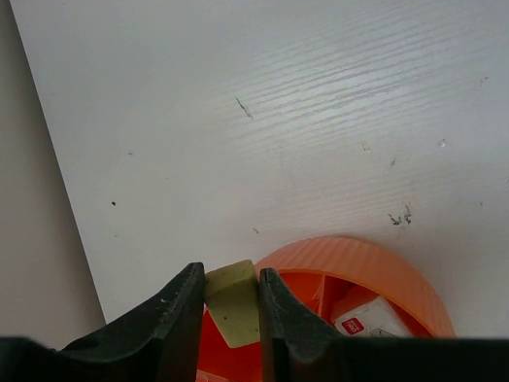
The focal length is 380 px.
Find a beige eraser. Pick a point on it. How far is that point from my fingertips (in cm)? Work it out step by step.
Where the fingertips would meet: at (230, 274), depth ≈ 14.9 cm
Beige eraser: at (232, 290), depth ≈ 13.7 cm
Ahead = object depth - fingertip depth = 13.7 - 14.9 = -1.2 cm
Right of the fingertips ≈ 0.1 cm
Down from the fingertips ≈ 0.4 cm
Straight-line distance = √(ahead² + right² + down²) = √((-1.2)² + 0.1² + 0.4²) = 1.3 cm
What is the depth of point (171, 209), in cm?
31.4
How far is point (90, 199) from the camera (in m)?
0.347
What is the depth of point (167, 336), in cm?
8.1
